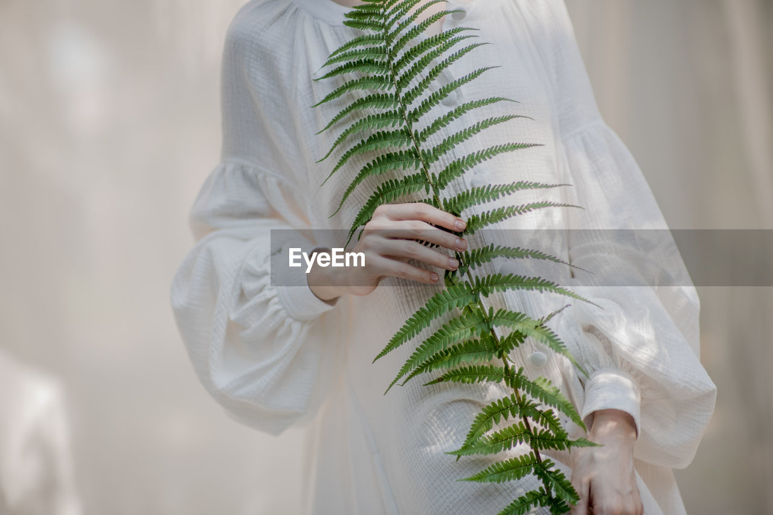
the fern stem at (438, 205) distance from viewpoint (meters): 0.888
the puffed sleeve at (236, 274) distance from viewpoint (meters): 1.087
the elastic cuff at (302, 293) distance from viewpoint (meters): 1.055
